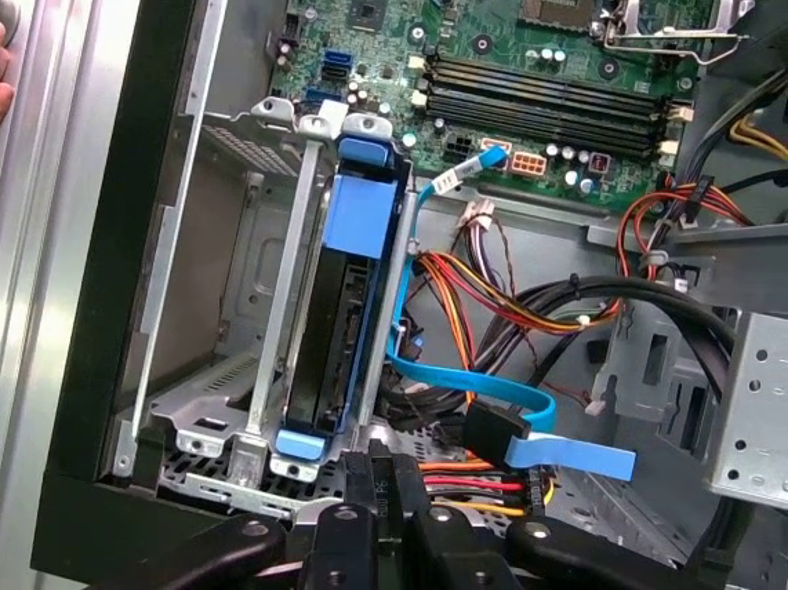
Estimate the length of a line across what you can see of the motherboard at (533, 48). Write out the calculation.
Actual size ≈ 24.2 cm
Edges: (289, 11), (697, 74)
Size in pixels = sqrt((697 - 289)^2 + (74 - 11)^2) = 413 px
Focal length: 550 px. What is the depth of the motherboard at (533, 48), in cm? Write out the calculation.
Distance from the camera = focal length * actual size / size in pixels = 550 * 24.2 / 413 = 32.2 cm
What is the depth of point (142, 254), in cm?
18.1
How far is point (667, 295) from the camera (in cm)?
24.4
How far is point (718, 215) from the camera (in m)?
0.275
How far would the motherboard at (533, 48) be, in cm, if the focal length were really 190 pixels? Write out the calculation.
Distance from the camera = focal length * actual size / size in pixels = 190 * 24.2 / 413 = 11.1 cm
